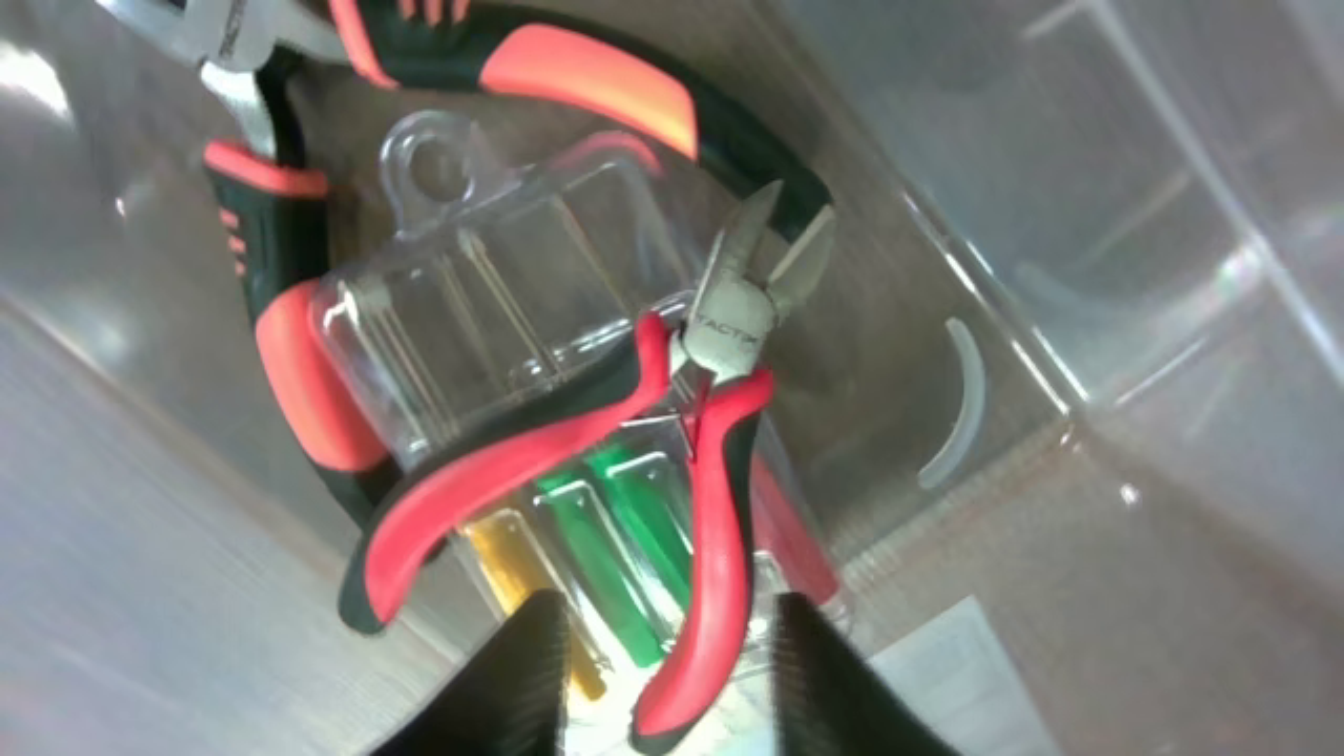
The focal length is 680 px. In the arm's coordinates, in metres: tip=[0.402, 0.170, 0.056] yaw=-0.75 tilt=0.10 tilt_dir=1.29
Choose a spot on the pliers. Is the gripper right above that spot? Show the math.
Pliers: pixel (538, 433)
Going straight down, the gripper lands at: (676, 481)
Error right in the image ≈ -0.021 m
Error up in the image ≈ 0.020 m
Image right, in the arm's axes = (cos(yaw), sin(yaw)) = (cos(-0.75), sin(-0.75)) = (0.732, -0.682)
Image up, in the arm's axes = (-sin(yaw), cos(yaw)) = (0.682, 0.732)
Move = error right × image right + error up × image up = -0.021 × (0.732, -0.682) + 0.020 × (0.682, 0.732) = (-0.002, 0.029) m
Goal = tip + move = (0.402, 0.170) + (-0.002, 0.029) = (0.400, 0.199) m
Length of the move = √((-0.002)² + 0.029²) = 0.029 m
Lined up (within 0.02 m)? 0.029 ≥ 0.02, so no
